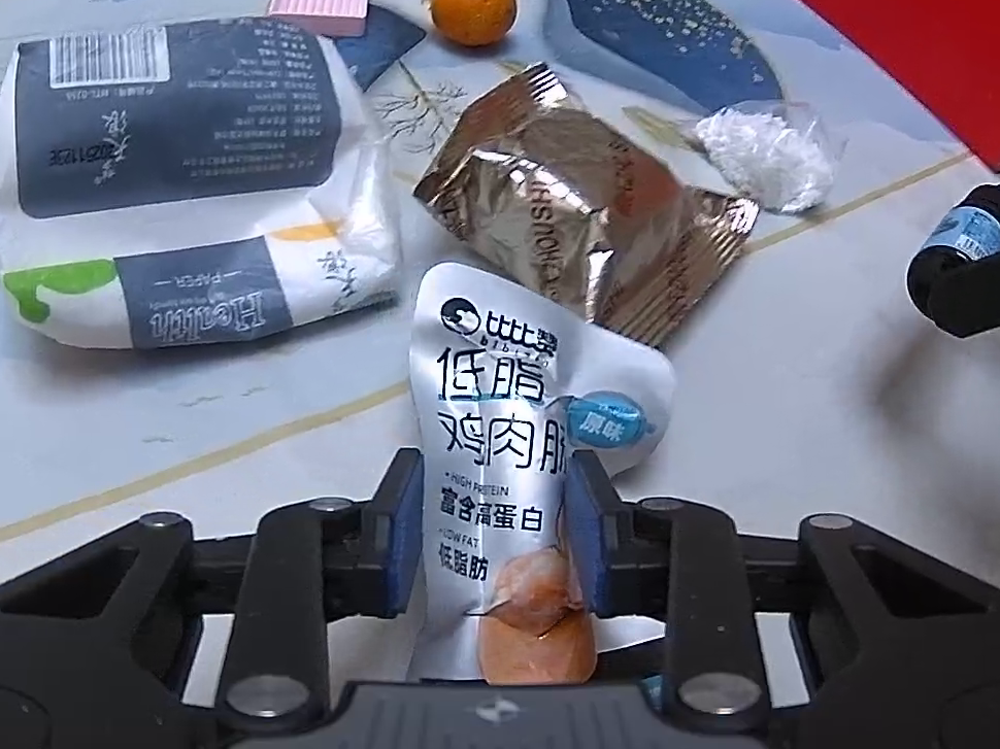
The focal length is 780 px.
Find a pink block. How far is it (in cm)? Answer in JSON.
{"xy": [319, 5], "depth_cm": 33.1}
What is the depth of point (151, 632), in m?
0.070
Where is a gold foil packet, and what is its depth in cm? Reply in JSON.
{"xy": [587, 206], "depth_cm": 21.6}
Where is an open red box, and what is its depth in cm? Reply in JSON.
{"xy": [966, 8], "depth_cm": 34.1}
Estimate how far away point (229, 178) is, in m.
0.205
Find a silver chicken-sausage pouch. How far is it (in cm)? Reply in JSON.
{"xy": [513, 421], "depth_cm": 15.2}
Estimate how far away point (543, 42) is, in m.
0.343
